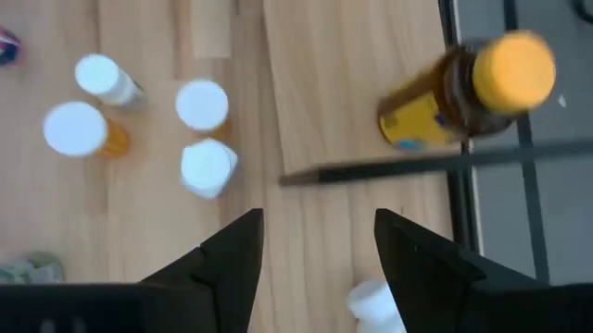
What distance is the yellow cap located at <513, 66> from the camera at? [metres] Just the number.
0.185

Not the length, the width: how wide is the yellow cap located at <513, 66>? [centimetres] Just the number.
4.9

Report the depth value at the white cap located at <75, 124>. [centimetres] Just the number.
24.4

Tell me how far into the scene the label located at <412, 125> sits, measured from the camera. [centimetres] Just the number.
25.7

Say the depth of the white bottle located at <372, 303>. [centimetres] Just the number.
28.9

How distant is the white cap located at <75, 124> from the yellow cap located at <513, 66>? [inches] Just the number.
12.6

